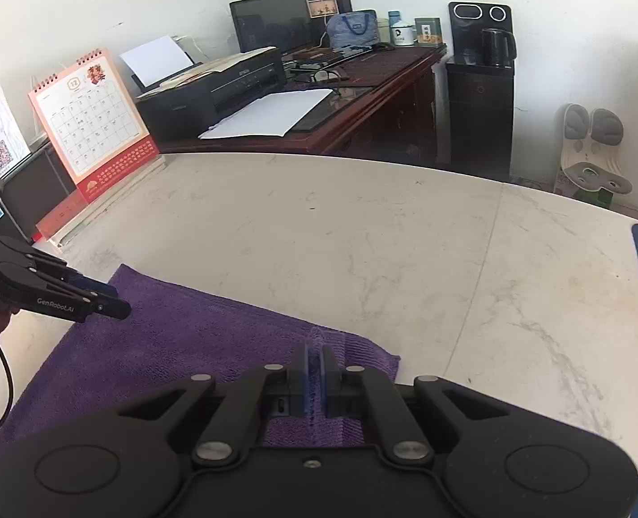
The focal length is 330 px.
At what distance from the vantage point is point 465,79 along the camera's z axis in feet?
3.92

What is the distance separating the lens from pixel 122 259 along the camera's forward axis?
37.4cm

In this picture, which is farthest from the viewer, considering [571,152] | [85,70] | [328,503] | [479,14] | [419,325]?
[571,152]

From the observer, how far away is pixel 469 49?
4.133 feet

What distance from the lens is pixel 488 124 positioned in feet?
4.22

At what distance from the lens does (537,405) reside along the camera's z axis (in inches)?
6.09

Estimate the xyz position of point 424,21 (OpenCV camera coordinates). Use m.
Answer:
(0.489, -1.104, 1.196)

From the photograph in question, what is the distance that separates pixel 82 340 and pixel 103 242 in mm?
207

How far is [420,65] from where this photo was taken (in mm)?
1023

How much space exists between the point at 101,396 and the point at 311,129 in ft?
1.84

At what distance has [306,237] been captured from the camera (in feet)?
1.05

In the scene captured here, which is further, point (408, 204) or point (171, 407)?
point (408, 204)

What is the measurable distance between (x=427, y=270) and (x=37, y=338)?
1.483 feet

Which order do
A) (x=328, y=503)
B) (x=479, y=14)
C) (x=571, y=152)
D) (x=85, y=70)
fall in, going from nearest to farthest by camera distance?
(x=328, y=503) → (x=85, y=70) → (x=479, y=14) → (x=571, y=152)

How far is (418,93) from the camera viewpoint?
1320 mm

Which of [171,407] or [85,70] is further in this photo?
[85,70]

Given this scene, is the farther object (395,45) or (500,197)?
(395,45)

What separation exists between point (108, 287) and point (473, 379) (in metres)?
0.34

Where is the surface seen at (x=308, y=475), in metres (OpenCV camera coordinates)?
(-0.002, 0.037, 0.049)

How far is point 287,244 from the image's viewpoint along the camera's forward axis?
31.7cm

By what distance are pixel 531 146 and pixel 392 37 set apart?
0.91 metres

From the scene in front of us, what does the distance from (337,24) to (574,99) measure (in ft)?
3.97

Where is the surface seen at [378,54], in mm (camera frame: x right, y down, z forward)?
(246, -837, 1165)
